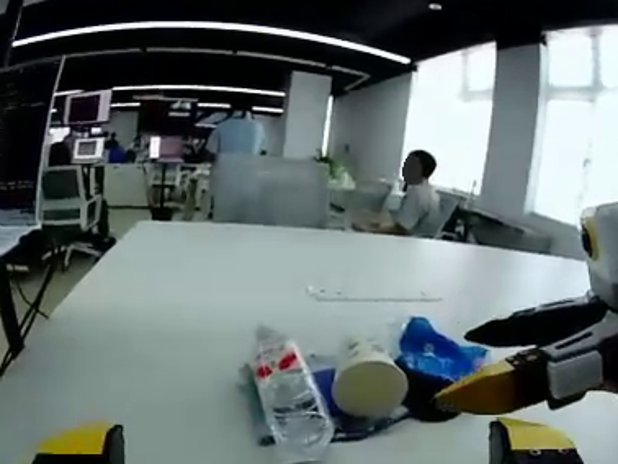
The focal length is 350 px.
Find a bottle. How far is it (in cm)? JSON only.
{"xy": [290, 397], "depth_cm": 31.0}
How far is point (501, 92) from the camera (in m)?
2.583
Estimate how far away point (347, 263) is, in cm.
86.4
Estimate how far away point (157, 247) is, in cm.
83.0
